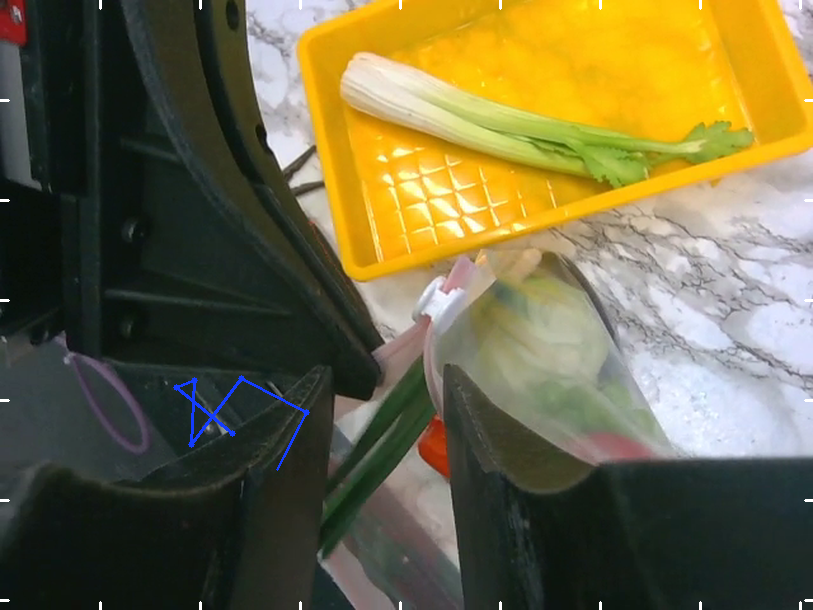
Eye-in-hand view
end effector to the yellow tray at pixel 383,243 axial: 28 centimeters.
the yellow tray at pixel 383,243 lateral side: Left.
